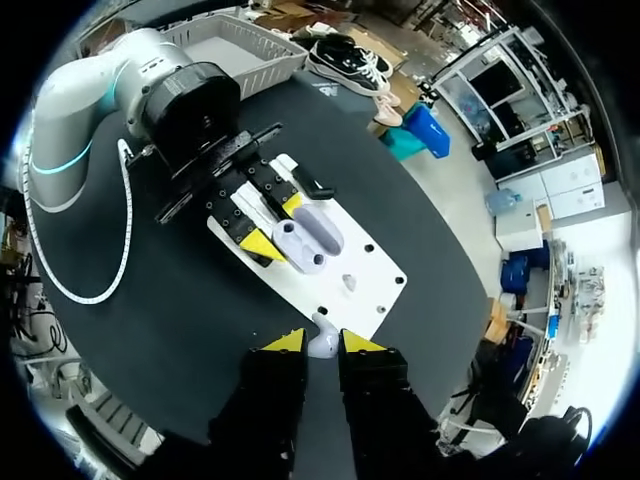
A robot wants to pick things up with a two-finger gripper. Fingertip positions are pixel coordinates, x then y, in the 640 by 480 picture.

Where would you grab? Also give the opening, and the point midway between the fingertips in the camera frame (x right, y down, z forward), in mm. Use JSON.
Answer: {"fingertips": [[338, 296], [350, 265]], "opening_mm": 49, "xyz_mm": [29, 43, 300]}

